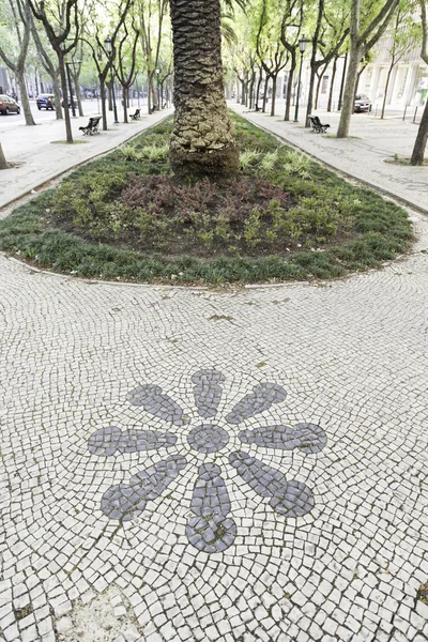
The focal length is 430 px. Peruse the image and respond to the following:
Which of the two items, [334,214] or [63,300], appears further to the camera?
[334,214]

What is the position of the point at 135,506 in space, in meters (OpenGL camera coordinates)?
(-0.43, -1.00, -2.35)

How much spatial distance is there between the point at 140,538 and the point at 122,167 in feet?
31.8

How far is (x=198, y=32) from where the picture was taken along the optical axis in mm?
7160

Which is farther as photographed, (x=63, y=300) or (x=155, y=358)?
(x=63, y=300)

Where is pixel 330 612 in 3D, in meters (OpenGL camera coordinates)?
(0.50, -1.26, -1.87)

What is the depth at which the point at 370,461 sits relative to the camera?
267cm

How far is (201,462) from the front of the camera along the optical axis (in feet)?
8.59

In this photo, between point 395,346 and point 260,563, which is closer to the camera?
point 260,563

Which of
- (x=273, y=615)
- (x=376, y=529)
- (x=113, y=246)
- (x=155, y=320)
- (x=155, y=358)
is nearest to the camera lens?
(x=273, y=615)

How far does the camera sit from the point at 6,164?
12812 millimetres

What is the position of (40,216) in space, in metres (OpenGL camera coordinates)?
(-3.04, 1.82, -7.57)

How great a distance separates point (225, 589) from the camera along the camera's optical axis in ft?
6.44

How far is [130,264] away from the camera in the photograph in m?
5.57

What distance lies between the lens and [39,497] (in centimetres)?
241

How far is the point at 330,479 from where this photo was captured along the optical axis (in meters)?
2.53

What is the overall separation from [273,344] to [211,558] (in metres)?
2.18

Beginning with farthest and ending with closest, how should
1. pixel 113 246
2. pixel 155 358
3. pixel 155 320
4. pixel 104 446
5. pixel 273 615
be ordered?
pixel 113 246, pixel 155 320, pixel 155 358, pixel 104 446, pixel 273 615

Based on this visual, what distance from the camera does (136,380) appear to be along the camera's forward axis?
3436mm

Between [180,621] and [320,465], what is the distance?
3.87ft

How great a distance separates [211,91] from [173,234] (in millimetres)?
3030

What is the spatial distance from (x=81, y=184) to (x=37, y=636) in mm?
8199

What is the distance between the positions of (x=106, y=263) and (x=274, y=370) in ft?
9.84
